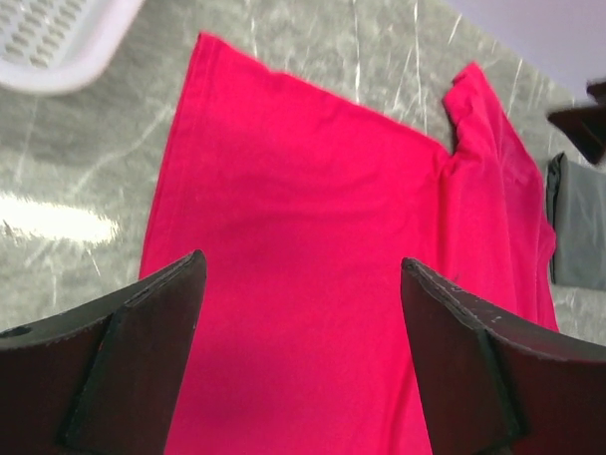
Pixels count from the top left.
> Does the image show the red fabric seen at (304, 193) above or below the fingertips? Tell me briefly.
The red fabric seen at (304, 193) appears above the fingertips in the image.
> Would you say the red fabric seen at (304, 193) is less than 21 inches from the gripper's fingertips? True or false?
True
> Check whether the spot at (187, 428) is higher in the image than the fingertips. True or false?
False.
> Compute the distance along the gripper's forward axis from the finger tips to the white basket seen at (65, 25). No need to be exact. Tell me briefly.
The white basket seen at (65, 25): 9 inches.
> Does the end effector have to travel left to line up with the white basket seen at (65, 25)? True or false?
True
